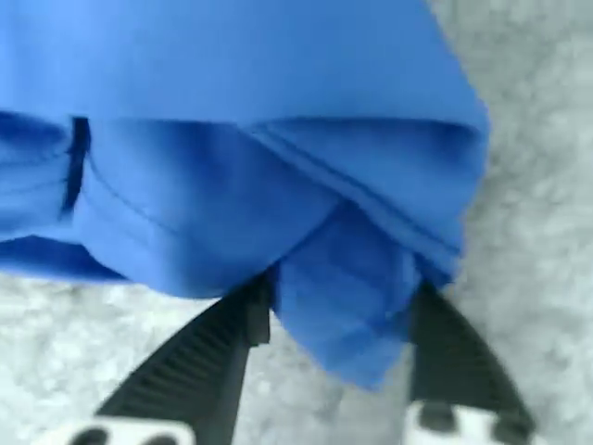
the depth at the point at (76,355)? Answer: Looks like 5 inches.
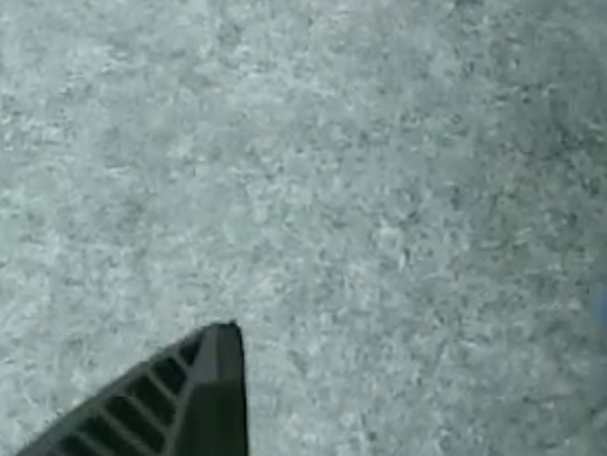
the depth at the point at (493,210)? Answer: Looks like 12 inches.
